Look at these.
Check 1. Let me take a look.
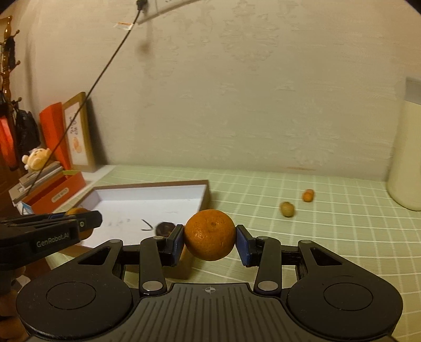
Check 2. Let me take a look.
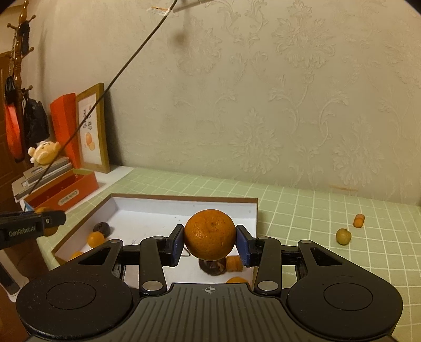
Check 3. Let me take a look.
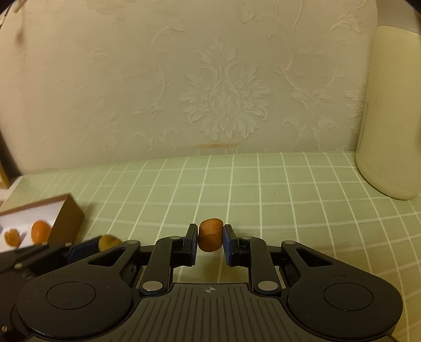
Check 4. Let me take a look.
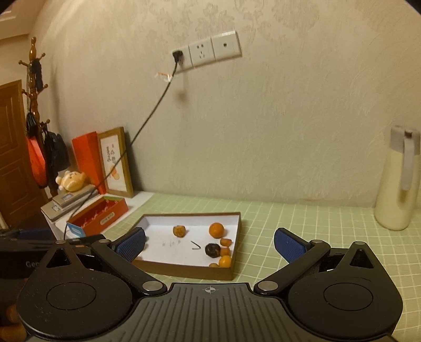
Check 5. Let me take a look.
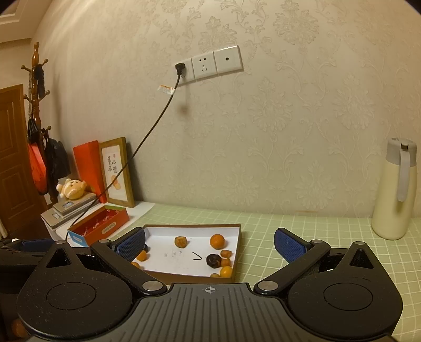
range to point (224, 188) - 0.73 m
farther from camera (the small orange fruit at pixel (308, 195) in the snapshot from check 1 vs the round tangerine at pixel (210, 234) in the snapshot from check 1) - the small orange fruit
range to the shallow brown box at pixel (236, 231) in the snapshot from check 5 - 0.56 m
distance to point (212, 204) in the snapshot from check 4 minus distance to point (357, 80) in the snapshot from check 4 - 0.32 m
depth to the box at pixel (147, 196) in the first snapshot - 0.45 m
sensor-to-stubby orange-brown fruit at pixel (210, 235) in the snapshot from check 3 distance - 0.12 m
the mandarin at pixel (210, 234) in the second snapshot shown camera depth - 0.12 m
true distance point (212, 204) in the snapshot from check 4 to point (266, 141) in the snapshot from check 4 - 0.28 m
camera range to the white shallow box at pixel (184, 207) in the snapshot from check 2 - 0.38 m
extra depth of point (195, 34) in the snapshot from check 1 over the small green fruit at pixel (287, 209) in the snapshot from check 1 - 0.08 m
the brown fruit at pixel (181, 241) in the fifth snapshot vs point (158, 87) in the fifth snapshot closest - the brown fruit at pixel (181, 241) in the fifth snapshot
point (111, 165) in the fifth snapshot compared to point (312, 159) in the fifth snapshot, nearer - point (312, 159) in the fifth snapshot
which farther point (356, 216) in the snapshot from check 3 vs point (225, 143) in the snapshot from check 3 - point (225, 143) in the snapshot from check 3
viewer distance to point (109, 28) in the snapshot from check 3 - 0.21 m
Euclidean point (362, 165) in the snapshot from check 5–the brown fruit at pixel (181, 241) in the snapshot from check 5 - 0.60 m
